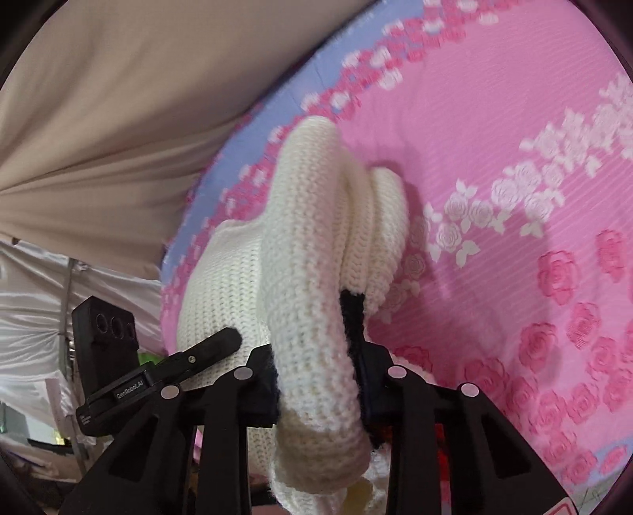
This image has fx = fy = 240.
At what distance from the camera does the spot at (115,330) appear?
0.169 m.
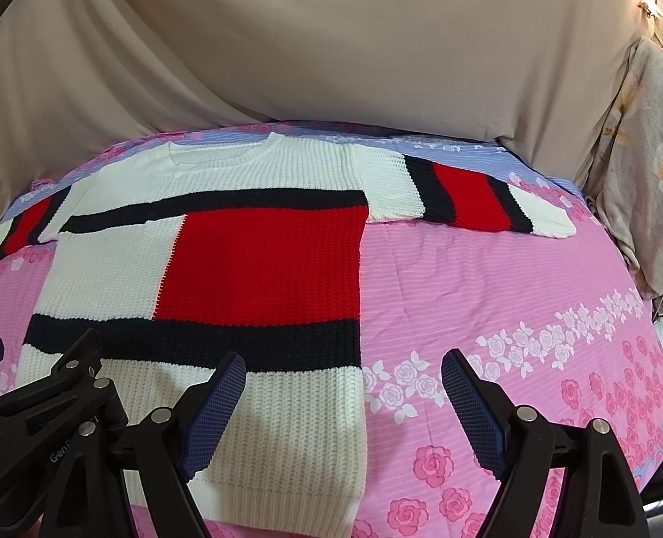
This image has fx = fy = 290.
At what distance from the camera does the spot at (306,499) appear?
0.162 m.
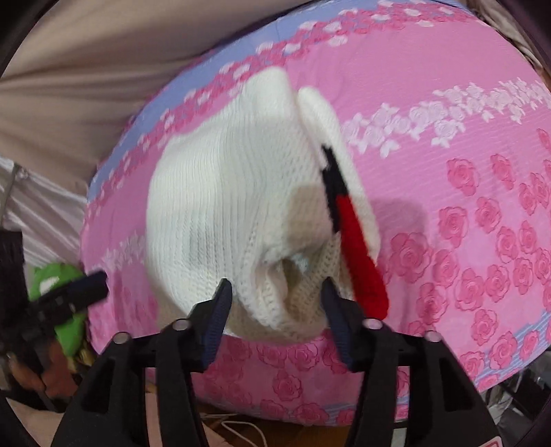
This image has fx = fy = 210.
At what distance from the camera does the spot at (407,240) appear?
0.148 m.
